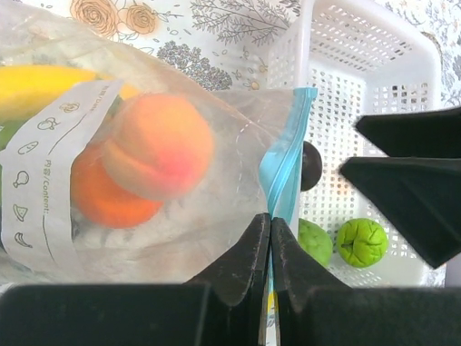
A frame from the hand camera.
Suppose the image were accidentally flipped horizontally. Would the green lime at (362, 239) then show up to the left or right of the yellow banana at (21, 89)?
left
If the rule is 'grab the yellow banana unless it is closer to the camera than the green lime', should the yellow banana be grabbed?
no
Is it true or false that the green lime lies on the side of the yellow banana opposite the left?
true
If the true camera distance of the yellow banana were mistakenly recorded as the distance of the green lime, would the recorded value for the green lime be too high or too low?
too low
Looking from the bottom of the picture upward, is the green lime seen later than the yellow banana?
no
